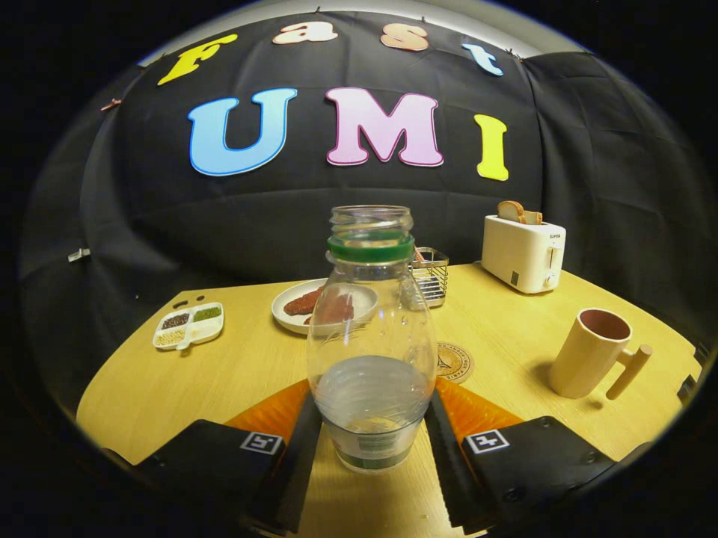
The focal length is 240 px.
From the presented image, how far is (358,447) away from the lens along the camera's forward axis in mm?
97

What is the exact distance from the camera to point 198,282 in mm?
617

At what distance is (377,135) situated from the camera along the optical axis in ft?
1.939

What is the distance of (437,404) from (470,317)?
34.8cm

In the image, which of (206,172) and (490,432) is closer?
(490,432)

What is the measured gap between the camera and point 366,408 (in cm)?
8.8

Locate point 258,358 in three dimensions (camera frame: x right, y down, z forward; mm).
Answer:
(-149, 146, 314)

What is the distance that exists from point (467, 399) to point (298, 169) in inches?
25.38

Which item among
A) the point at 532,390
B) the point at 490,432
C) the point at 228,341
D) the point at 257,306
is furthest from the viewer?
the point at 257,306

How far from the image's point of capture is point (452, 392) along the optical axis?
0.105 m

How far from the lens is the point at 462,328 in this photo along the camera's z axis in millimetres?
369

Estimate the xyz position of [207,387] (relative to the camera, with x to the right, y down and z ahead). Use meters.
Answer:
(-0.205, 0.174, 0.241)

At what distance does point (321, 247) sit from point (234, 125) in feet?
1.589

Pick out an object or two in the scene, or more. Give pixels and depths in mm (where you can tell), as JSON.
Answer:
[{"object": "white plate", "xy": [292, 309], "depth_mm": 447}, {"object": "white toaster", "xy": [523, 252], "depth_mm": 441}, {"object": "small wire basket", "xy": [432, 273]}, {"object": "round brown coaster", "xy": [457, 364], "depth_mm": 272}, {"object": "clear plastic bottle", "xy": [371, 336]}, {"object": "beige cup", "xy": [589, 355]}]

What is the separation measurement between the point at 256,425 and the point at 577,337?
282 mm

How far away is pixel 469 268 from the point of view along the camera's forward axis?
67.2 cm

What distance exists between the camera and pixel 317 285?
1.775ft

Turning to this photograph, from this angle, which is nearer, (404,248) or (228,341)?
(404,248)
